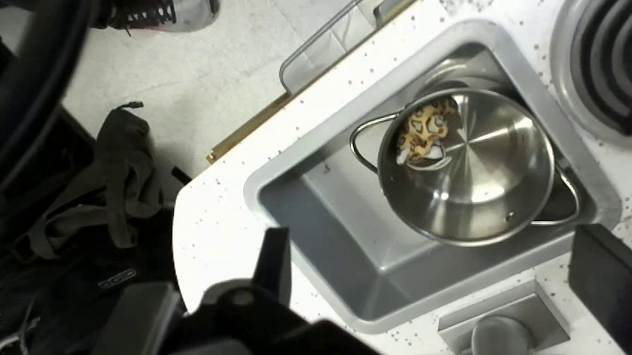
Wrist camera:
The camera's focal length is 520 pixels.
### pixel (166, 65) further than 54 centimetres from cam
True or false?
true

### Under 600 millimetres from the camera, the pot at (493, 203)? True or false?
true

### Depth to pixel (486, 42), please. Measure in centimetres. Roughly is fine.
About 34 centimetres from the camera.

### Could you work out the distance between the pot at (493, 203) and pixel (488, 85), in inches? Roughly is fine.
It's about 4 inches.

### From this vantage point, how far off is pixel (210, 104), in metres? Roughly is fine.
1.09 metres or so.

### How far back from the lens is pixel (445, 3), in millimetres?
About 339 millimetres from the camera.

